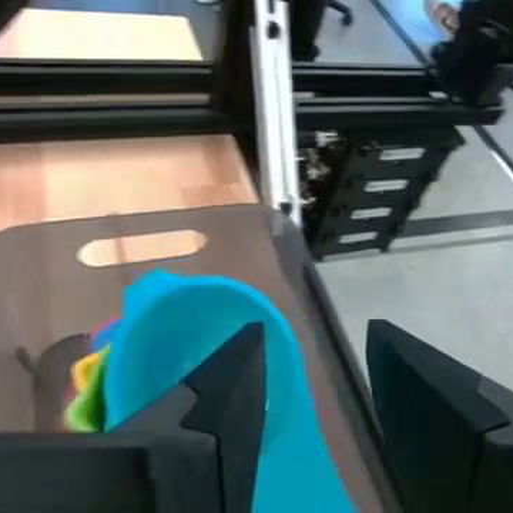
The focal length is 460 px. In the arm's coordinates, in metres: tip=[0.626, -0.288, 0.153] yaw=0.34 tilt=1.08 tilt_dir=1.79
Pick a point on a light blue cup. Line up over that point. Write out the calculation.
Light blue cup: at (299, 476)
Going straight down, the gripper lands at: (234, 499)
Offset right in the picture ≈ 0.016 m
Offset up in the picture ≈ -0.007 m (measured parallel to the ground, though from here the point appears above the landing spot)
Picture right, in the arm's axes = (cos(yaw), sin(yaw)) = (cos(0.34), sin(0.34)) = (0.943, 0.333)
Picture up, in the arm's axes = (-sin(yaw), cos(yaw)) = (-0.333, 0.943)
Move = offset right × picture right + offset up × picture up = 0.016 × (0.943, 0.333) + (-0.007) × (-0.333, 0.943) = (0.017, -0.001) m
New position = tip + move = (0.626, -0.288) + (0.017, -0.001) = (0.643, -0.289) m
Length of the move = √(0.017² + (-0.001)²) = 0.017 m
Lined up already (within 0.02 m)? 0.017 < 0.02, so yes
